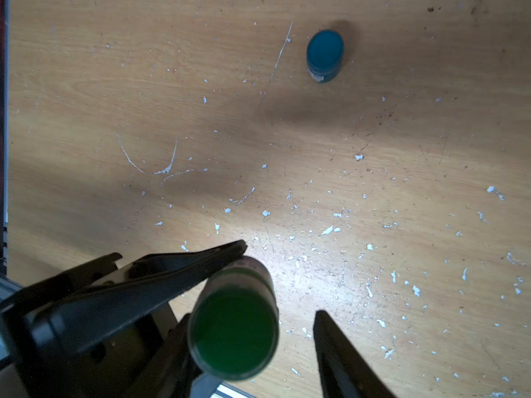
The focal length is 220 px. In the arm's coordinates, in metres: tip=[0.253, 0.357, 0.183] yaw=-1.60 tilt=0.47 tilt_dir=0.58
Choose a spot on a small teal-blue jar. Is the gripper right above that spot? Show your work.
Small teal-blue jar: at (324, 51)
Going straight down, the gripper lands at: (251, 324)
Offset right in the image ≈ 0.028 m
Offset up in the image ≈ 0.166 m
Image right, in the arm's axes = (cos(yaw), sin(yaw)) = (cos(-1.60), sin(-1.60)) = (-0.029, -1.000)
Image up, in the arm's axes = (-sin(yaw), cos(yaw)) = (1.000, -0.029)
Move = offset right × image right + offset up × image up = 0.028 × (-0.029, -1.000) + 0.166 × (1.000, -0.029) = (0.165, -0.033) m
New position = tip + move = (0.253, 0.357) + (0.165, -0.033) = (0.418, 0.324) m
Length of the move = √(0.165² + (-0.033)²) = 0.168 m
Lined up (within 0.02 m)? 0.168 ≥ 0.02, so no
